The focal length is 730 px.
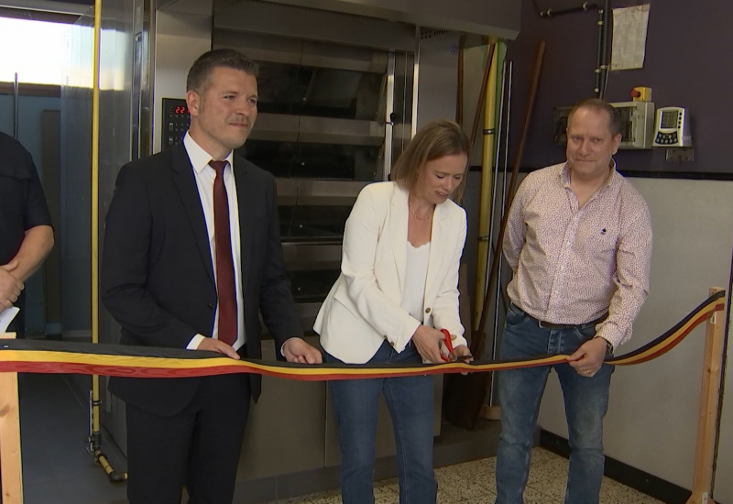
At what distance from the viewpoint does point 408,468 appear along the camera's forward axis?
7.72ft

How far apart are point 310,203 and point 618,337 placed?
5.02ft

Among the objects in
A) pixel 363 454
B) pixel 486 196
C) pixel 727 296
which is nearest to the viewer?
pixel 363 454

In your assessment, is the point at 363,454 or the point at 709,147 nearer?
the point at 363,454

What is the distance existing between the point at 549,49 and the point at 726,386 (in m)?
1.89

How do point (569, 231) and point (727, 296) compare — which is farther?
point (727, 296)

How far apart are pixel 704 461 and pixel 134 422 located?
223 centimetres

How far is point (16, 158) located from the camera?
2254 millimetres

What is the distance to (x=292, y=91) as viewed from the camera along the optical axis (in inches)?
130

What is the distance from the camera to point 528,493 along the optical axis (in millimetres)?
3420

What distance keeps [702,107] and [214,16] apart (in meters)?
2.09

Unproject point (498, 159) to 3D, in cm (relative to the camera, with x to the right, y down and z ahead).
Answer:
(75, -52, 416)

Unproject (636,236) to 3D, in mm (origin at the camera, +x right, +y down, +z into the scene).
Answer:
(933, -52, 2535)

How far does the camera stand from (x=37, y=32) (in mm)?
4348

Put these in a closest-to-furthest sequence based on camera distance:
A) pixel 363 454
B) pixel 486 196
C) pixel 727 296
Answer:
pixel 363 454, pixel 727 296, pixel 486 196

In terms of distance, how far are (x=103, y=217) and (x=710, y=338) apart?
8.66 feet

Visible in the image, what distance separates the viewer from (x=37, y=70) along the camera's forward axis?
4.44 meters

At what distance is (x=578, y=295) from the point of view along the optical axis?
8.49 ft

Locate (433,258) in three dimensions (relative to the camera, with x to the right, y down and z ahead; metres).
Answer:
(0.22, 0.02, 2.35)

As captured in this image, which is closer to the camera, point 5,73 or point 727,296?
point 727,296

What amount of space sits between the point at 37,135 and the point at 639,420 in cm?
386

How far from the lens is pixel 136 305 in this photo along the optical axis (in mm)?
1838

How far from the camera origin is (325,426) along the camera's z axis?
10.9 feet
